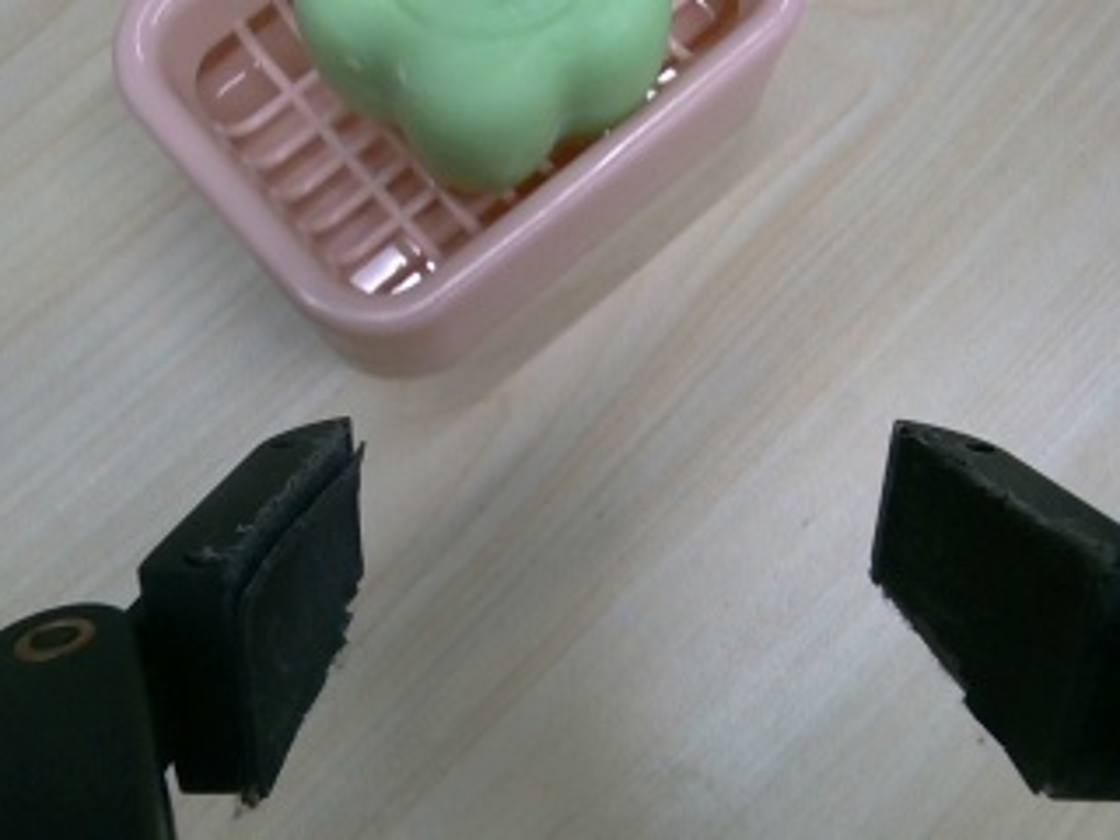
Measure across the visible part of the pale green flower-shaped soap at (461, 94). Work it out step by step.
Real size ≈ 5.5 cm
Opposite edges: (341, 94), (645, 94)
Apparent size = 645 - 341 = 304 px
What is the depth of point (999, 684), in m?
0.077
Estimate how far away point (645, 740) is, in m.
0.161
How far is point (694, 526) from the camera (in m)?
0.166
